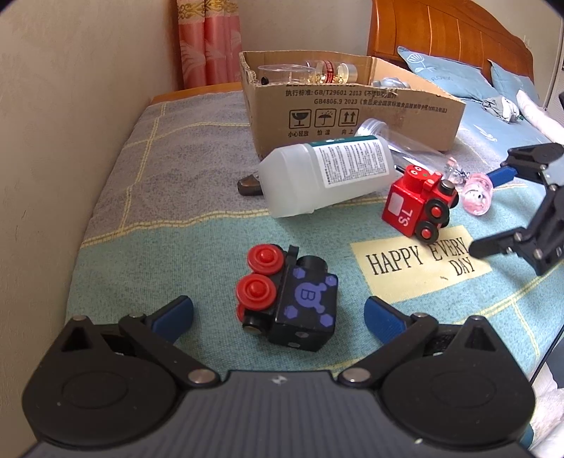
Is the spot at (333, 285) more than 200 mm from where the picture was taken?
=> no
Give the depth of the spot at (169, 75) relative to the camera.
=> roughly 544 mm
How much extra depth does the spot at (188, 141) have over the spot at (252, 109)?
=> roughly 55 mm
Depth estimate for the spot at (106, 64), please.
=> roughly 218 mm
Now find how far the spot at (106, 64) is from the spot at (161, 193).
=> roughly 205 mm
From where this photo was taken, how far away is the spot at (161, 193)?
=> roughly 215 mm
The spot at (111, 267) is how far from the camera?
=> roughly 166 mm
